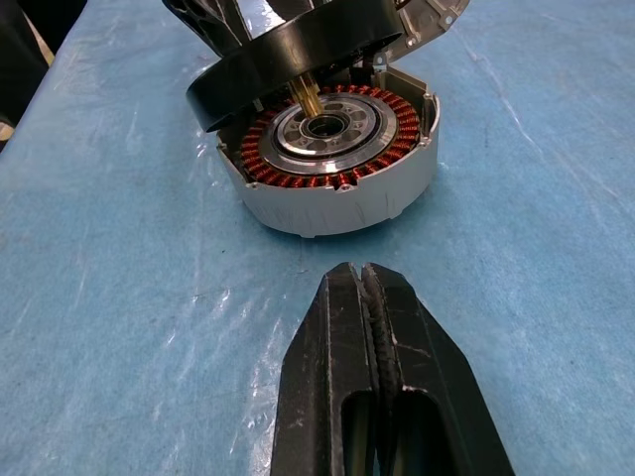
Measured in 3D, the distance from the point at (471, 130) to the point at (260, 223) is 5 inches.
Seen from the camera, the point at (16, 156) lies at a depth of 9 inches.
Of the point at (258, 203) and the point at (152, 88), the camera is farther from the point at (152, 88).
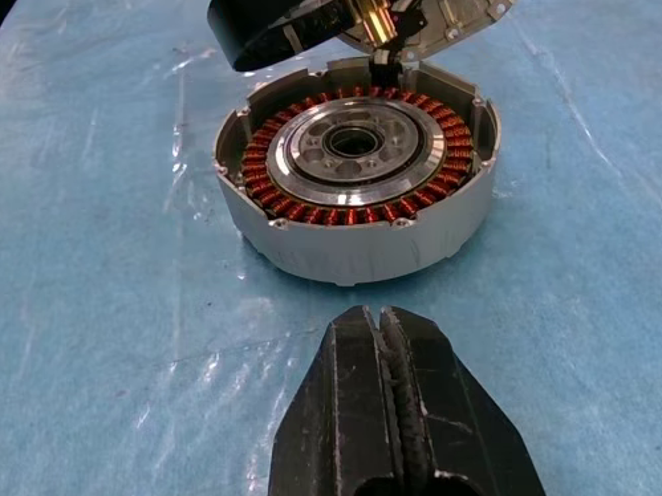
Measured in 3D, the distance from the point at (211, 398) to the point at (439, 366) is 4 inches.
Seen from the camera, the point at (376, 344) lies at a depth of 3 inches.
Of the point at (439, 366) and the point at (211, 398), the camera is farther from the point at (211, 398).
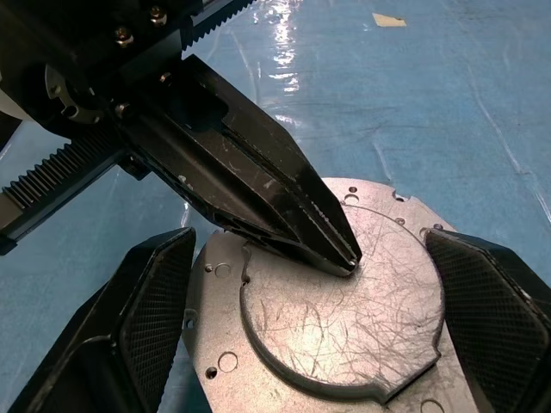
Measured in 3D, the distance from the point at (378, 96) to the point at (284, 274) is 7 inches.
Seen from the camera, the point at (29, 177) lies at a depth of 4 inches.
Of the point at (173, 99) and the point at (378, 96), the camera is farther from the point at (378, 96).
